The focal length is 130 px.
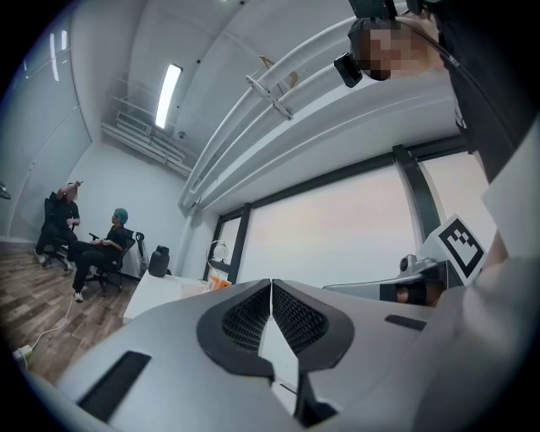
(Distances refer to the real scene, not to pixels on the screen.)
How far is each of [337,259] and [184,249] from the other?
286.0cm

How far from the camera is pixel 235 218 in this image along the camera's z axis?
1973 millimetres

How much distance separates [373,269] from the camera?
57.5 cm

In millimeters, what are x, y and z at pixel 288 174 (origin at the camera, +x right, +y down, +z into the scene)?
(166, -372, 1086)

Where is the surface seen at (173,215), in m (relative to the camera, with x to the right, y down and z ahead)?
(-2.296, -0.018, 2.606)

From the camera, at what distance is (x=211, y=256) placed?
6.957 feet

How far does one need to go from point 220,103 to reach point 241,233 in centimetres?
219.3

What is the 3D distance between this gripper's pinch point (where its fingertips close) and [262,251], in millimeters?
1238

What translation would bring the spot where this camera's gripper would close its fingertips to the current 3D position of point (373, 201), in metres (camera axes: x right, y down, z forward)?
(0.665, -0.152, 0.586)

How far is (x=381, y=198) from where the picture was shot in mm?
658

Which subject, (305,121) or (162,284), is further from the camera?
(305,121)

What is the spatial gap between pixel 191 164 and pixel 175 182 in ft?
2.061

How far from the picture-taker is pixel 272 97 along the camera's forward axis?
0.665 m

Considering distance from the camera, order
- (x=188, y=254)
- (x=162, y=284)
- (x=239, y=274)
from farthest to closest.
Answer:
(x=188, y=254) → (x=239, y=274) → (x=162, y=284)

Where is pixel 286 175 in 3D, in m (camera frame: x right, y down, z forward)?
(0.146, -0.369, 1.102)

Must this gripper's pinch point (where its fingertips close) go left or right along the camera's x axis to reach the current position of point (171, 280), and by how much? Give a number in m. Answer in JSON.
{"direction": "left", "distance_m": 0.730}

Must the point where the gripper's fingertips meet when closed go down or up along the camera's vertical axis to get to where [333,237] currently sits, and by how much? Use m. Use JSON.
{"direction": "down", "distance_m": 0.095}

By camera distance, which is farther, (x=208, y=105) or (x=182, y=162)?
(x=182, y=162)

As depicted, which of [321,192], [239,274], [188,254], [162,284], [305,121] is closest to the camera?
[162,284]

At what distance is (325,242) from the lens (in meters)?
0.866

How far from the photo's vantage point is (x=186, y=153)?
258.6 cm

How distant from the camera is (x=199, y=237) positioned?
6.722ft

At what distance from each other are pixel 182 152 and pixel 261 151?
2.581m

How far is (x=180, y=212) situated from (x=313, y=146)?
3.182 meters

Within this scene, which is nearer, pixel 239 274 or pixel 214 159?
pixel 239 274

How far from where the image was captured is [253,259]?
4.464 ft

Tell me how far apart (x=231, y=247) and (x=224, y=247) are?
29.13 inches
